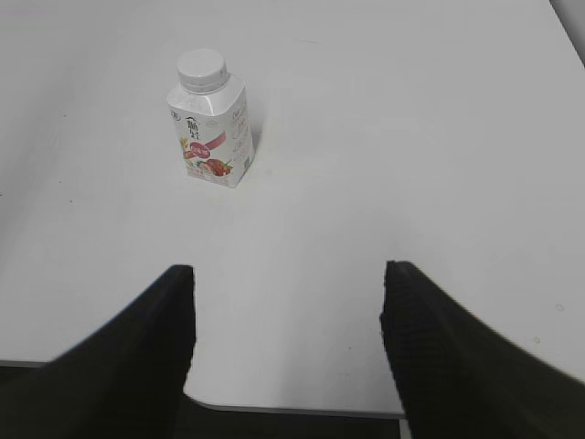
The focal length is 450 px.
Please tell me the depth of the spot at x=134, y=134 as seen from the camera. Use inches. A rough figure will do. 19 inches
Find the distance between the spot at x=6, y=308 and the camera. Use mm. 366 millimeters
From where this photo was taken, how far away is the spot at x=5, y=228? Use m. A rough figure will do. 0.41 meters
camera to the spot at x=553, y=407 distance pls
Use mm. 61 millimeters
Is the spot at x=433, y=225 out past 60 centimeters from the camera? No
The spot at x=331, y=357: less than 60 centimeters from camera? Yes
